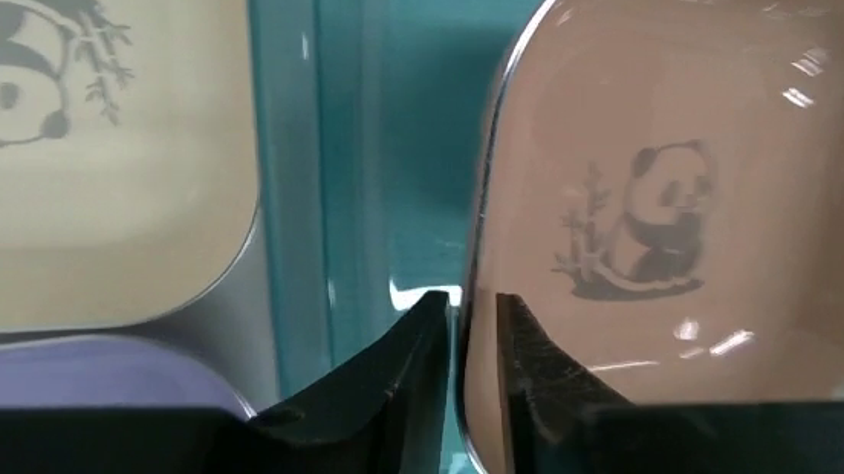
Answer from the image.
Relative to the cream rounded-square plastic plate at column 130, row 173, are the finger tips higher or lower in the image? lower
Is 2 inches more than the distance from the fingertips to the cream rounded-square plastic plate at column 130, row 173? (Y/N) N
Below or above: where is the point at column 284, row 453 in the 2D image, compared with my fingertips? below
